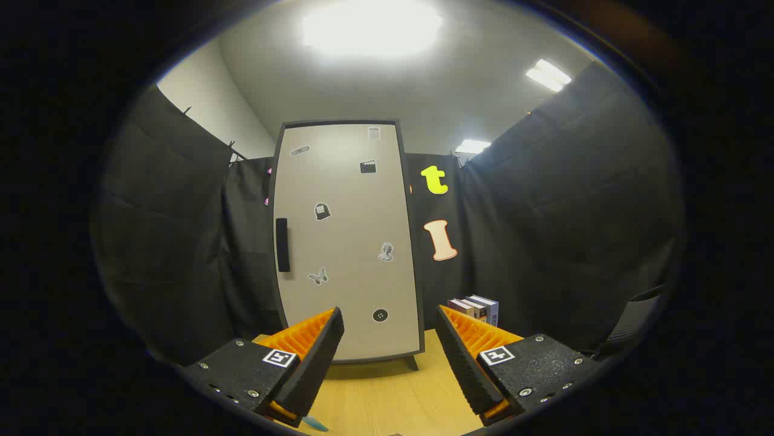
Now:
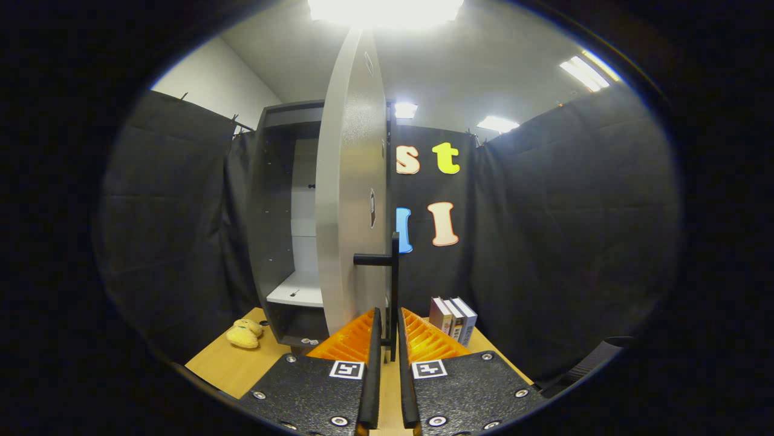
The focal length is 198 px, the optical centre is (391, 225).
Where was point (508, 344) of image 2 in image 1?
hidden
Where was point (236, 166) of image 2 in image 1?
[234, 191]
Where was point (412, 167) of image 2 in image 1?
hidden
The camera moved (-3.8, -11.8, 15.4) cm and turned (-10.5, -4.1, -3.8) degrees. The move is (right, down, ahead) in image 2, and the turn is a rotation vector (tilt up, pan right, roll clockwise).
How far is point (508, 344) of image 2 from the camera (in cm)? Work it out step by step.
Match in image 1: hidden, so can't triangulate
Depth by eye: about 75.5 cm
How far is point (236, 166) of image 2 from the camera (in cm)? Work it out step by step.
Match in image 1: (234, 191)
Lens distortion: too large to triangulate
Depth by eye: about 91.0 cm
